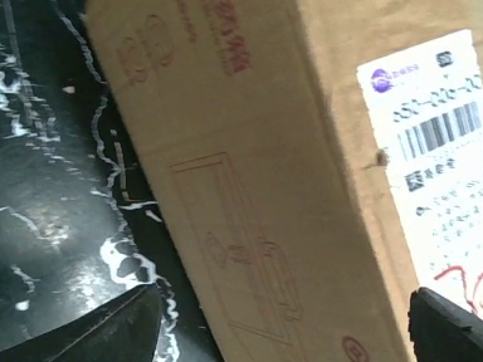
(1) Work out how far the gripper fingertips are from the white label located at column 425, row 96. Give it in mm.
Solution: 91
